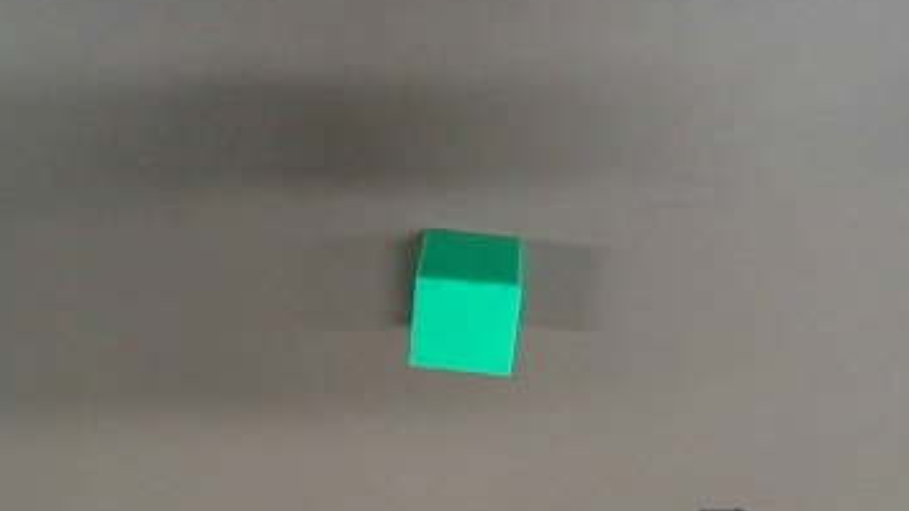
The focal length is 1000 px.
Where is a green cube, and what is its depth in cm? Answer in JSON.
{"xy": [471, 276], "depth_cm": 33.2}
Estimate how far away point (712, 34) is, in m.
0.322
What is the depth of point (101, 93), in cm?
34.3
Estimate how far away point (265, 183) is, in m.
0.354
